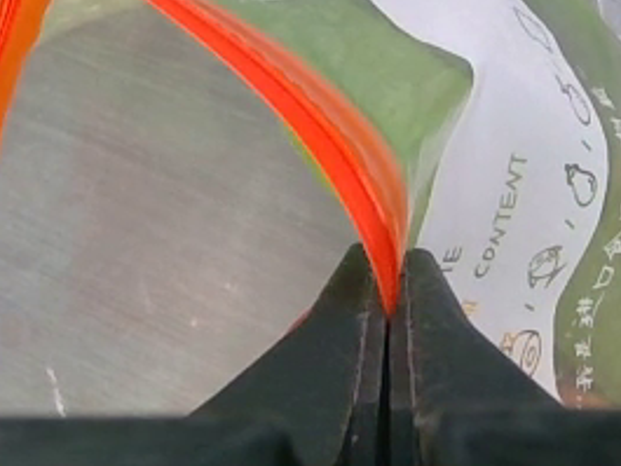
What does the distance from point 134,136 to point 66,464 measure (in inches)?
15.57

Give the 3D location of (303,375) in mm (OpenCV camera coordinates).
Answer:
(0, 14, 94)

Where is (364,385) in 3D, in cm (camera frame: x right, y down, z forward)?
(0.5, 1.5, 9.1)

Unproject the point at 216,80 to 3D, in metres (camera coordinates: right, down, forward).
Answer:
(-0.041, -0.068, 0.409)

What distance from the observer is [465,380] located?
91mm

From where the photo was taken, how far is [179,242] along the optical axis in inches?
16.27

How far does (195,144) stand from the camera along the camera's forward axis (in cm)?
41.2

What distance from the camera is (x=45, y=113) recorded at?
1.428 feet

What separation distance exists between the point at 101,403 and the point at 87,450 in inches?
15.84

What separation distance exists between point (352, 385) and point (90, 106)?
0.361 meters

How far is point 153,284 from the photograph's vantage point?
1.368ft

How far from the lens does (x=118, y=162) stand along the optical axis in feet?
1.390

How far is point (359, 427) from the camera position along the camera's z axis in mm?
81

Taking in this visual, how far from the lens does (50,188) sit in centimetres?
43.4

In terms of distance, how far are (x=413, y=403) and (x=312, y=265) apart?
31.0 centimetres

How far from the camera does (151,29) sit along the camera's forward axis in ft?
1.377
